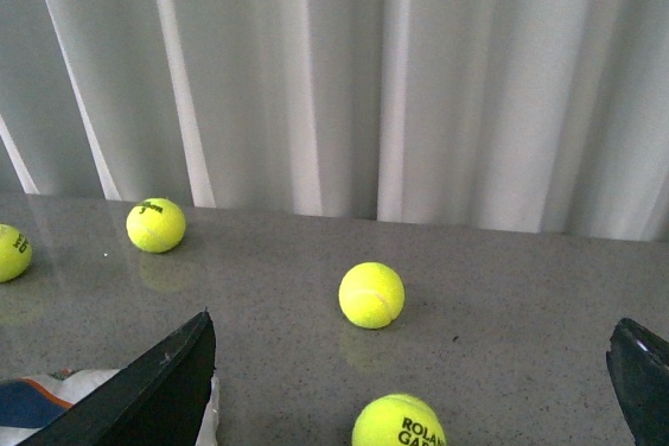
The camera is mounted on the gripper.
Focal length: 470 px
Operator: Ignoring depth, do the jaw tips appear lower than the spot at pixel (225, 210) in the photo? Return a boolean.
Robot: true
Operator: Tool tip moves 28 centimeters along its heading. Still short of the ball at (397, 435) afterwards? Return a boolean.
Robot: false
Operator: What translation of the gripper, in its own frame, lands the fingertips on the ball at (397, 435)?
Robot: 1.3 centimeters right, 20.5 centimeters down, 12.1 centimeters forward
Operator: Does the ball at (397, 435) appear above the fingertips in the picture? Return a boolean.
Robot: false
